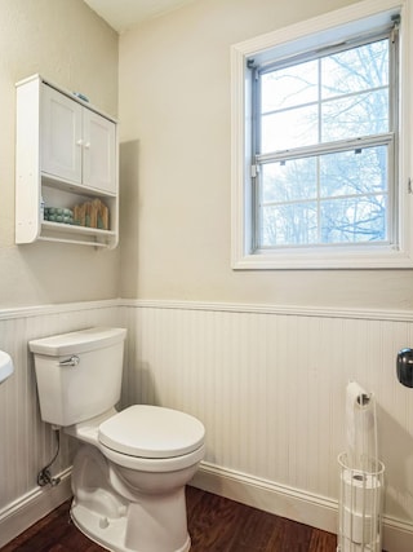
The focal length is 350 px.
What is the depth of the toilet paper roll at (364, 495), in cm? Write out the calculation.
Edges: (360, 471), (360, 514)
Real span ≈ 15.5 cm
Span in pixels = 514 - 471 = 43 px
Depth = focal length × real span / span in pixels = 350 × 15.5 / 43 = 126.2 cm
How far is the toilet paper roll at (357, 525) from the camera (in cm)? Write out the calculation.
Edges: (340, 528), (379, 528)
Real span ≈ 13.8 cm
Span in pixels = 379 - 340 = 39 px
Depth = focal length × real span / span in pixels = 350 × 13.8 / 39 = 123.8 cm
